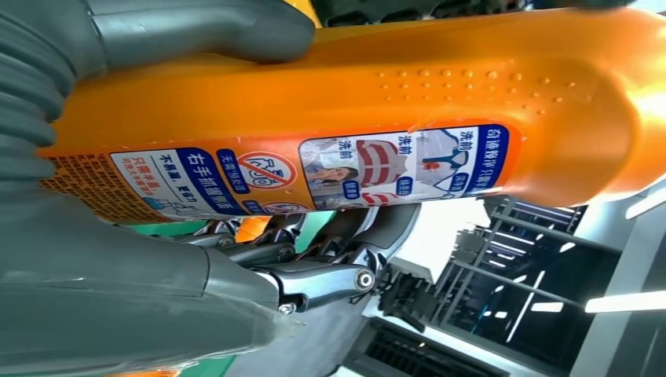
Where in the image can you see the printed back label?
[315, 177]

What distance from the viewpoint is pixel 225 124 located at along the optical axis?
112mm

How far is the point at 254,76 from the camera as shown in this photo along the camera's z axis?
0.108 meters

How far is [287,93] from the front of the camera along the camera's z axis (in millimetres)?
109
